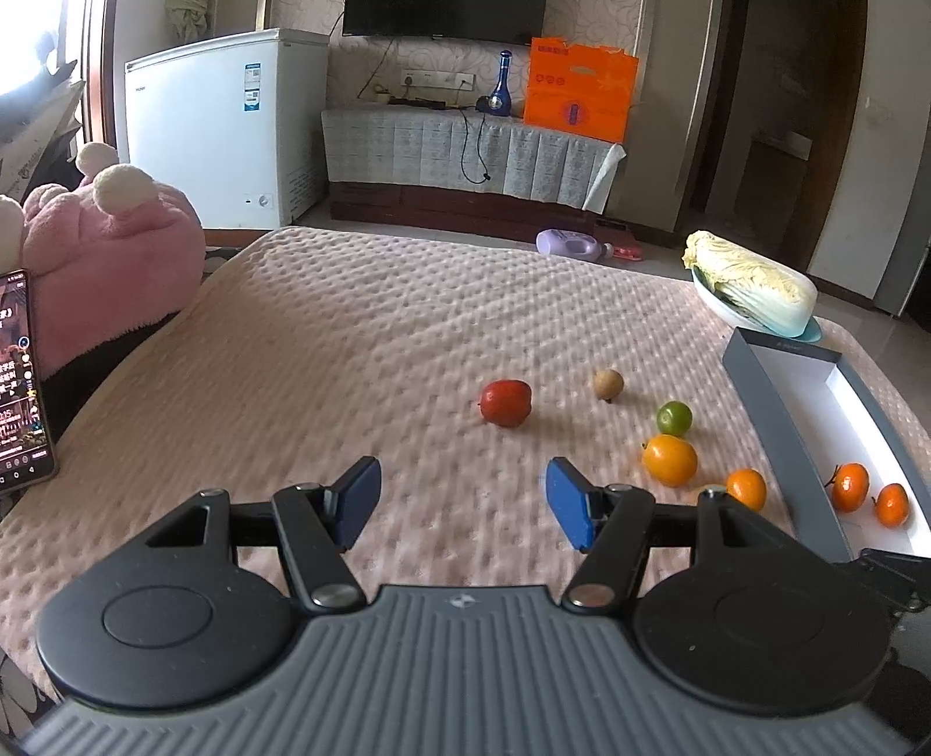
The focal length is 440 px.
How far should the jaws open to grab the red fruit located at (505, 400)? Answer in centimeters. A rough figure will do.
Around 3 cm across.
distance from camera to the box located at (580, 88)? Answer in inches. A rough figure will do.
54 in.
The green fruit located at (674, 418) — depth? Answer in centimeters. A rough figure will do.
29 cm from the camera.
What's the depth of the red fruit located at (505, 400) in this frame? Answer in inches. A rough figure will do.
Approximately 11 in.
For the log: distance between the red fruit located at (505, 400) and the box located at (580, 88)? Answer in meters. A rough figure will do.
Straight line: 1.58 m.
